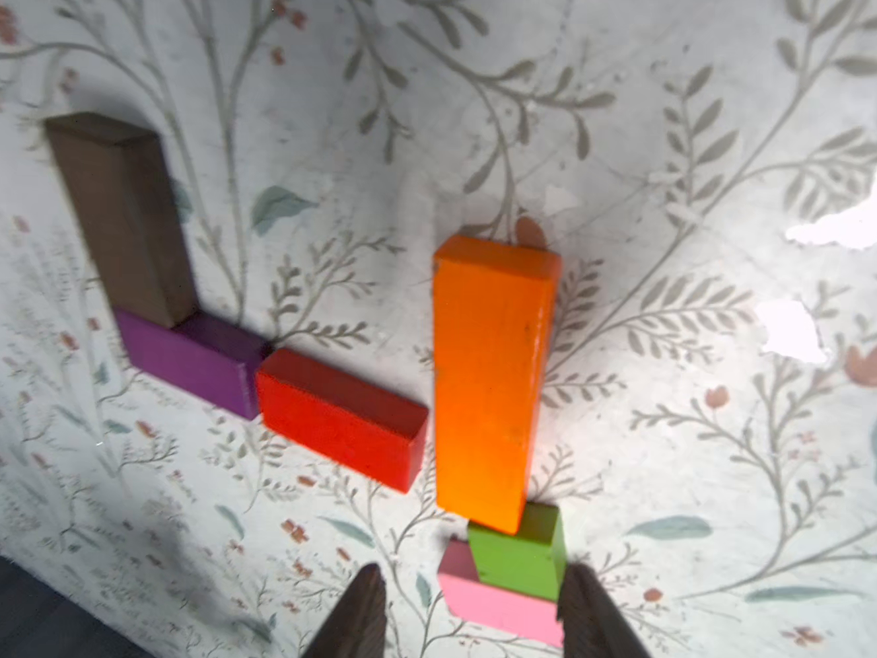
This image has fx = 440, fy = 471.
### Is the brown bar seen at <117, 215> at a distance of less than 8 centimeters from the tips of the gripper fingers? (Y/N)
N

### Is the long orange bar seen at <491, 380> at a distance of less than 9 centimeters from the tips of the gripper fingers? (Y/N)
Y

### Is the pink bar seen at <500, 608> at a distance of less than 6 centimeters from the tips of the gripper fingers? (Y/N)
N

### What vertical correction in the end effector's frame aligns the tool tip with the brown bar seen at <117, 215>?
up 5.5 centimeters

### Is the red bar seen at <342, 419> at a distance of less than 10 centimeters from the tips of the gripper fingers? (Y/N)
Y

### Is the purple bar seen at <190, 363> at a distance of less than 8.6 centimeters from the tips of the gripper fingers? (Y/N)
N

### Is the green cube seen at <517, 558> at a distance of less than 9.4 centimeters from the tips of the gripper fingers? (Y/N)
Y

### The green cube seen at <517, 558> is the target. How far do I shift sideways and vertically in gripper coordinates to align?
right 1.1 centimeters, down 4.9 centimeters

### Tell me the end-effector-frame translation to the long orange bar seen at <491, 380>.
right 0.1 centimeters, up 2.3 centimeters, forward 3.7 centimeters

